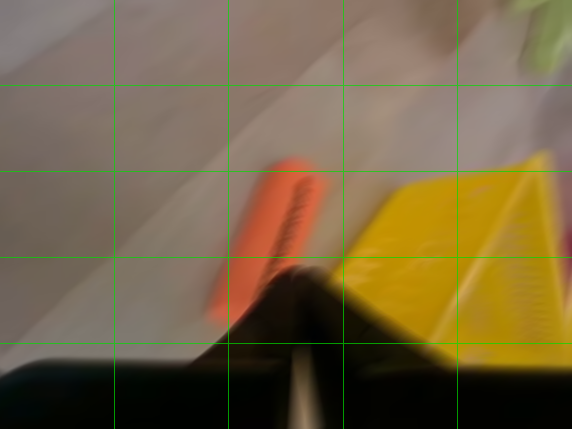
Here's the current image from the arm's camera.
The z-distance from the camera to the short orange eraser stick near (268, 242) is 127 mm.
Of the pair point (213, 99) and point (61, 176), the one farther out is point (213, 99).
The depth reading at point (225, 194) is 125 mm.
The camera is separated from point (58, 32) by 88 mm.
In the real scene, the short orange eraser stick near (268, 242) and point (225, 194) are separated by 21 mm, point to point.
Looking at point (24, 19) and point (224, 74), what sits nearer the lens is point (24, 19).
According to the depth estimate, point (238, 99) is 124 mm from the camera.
